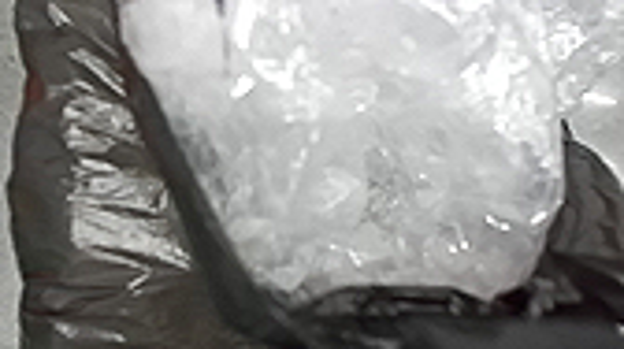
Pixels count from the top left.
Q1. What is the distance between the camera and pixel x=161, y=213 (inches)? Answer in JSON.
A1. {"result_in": 6.0}

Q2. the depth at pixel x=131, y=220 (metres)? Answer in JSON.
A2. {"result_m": 0.148}

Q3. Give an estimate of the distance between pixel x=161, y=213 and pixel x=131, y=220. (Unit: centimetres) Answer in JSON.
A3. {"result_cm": 1.2}

